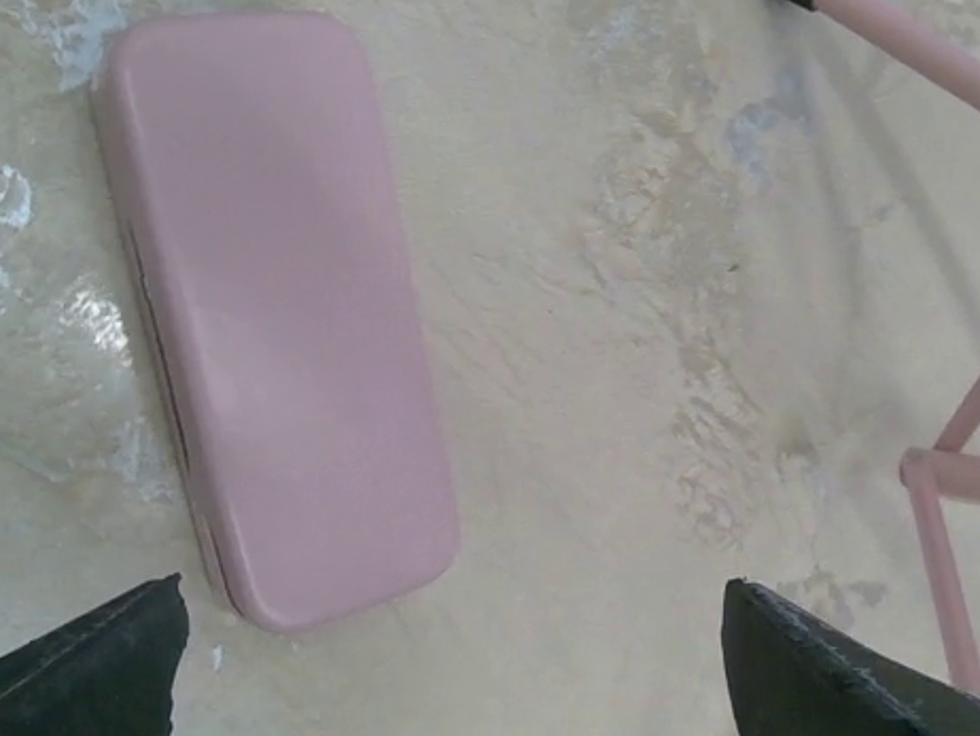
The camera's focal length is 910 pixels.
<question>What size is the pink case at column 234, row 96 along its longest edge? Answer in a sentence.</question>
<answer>From one end to the other, the pink case at column 234, row 96 is roughly 0.162 metres.</answer>
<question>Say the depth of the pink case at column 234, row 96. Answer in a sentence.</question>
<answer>Measured from the camera, the pink case at column 234, row 96 is 0.227 metres away.</answer>
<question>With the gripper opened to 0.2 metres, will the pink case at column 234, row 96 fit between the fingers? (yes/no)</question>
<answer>yes</answer>
